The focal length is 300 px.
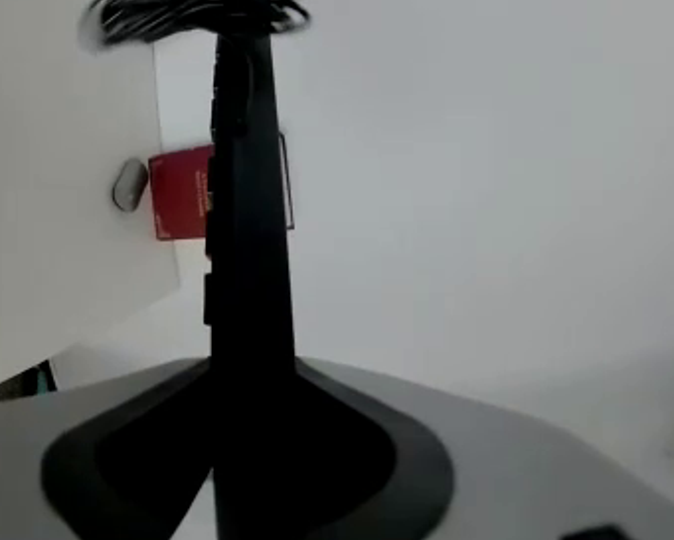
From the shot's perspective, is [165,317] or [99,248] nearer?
[99,248]

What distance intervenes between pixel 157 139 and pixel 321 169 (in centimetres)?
35.0

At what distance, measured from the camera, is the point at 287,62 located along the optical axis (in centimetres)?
44.6

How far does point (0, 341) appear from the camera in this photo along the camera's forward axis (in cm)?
21.1

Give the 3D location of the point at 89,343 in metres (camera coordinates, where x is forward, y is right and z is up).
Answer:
(0.665, -0.678, -0.241)

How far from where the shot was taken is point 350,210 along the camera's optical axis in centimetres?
52.1

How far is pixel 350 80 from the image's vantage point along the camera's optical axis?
1.486 ft

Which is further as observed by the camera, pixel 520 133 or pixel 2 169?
pixel 520 133

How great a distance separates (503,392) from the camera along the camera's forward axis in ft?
2.011

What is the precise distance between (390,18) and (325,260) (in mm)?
444

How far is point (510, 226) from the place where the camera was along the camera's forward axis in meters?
0.513

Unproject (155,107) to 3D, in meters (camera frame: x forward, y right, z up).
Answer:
(0.479, -0.366, 0.334)

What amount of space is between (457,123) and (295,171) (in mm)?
290

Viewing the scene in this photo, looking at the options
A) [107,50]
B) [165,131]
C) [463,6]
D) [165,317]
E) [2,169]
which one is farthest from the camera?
[165,317]

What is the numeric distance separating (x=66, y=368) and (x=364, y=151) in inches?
42.44

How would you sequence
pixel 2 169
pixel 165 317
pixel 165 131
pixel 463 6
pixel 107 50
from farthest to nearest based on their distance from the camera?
pixel 165 317 → pixel 165 131 → pixel 463 6 → pixel 107 50 → pixel 2 169

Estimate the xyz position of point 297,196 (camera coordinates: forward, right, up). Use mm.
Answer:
(519, -68, 130)

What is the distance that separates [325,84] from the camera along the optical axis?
0.457 m

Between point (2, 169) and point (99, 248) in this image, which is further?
point (99, 248)

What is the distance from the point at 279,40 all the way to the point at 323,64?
0.312 ft

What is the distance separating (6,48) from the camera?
6.14 inches

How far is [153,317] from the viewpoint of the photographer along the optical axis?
61.4cm

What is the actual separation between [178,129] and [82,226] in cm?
28.1
